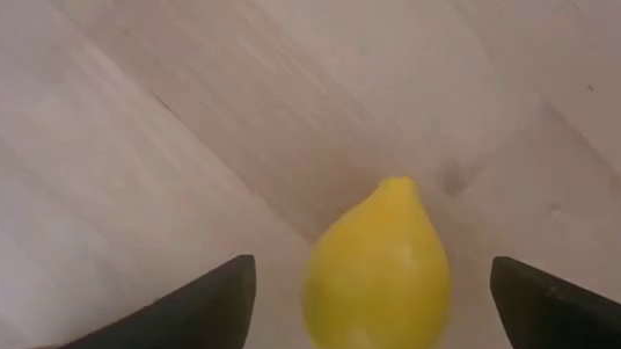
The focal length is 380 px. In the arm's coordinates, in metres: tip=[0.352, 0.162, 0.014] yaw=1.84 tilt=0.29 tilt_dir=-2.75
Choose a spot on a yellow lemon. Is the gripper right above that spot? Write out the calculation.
Yellow lemon: at (375, 284)
Going straight down, the gripper lands at: (382, 269)
Offset right in the picture ≈ -0.002 m
Offset up in the picture ≈ -0.001 m
Picture right, in the arm's axes = (cos(yaw), sin(yaw)) = (cos(1.84), sin(1.84)) = (-0.266, 0.964)
Picture up, in the arm's axes = (-sin(yaw), cos(yaw)) = (-0.964, -0.266)
Move = offset right × picture right + offset up × picture up = -0.002 × (-0.266, 0.964) + (-0.001) × (-0.964, -0.266) = (0.001, -0.002) m
New position = tip + move = (0.352, 0.162) + (0.001, -0.002) = (0.353, 0.160) m
Length of the move = √(0.001² + (-0.002)²) = 0.002 m
Lined up (within 0.02 m)? 0.002 < 0.02, so yes
